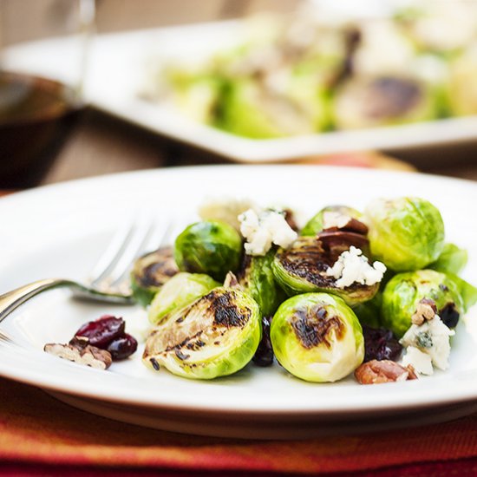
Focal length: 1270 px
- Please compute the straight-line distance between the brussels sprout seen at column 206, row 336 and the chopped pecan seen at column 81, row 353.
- 4.1 cm.
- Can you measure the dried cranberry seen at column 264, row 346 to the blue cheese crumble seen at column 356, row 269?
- 3.6 cm.
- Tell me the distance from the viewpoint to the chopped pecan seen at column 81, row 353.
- 38.3 cm.
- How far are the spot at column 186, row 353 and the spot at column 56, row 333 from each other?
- 6.2 cm.
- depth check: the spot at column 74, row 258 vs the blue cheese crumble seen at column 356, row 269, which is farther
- The spot at column 74, row 258.
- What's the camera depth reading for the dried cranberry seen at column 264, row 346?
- 38.0 cm.
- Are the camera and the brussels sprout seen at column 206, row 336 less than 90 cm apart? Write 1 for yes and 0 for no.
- 1
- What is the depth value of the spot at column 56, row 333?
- 41.0 cm.
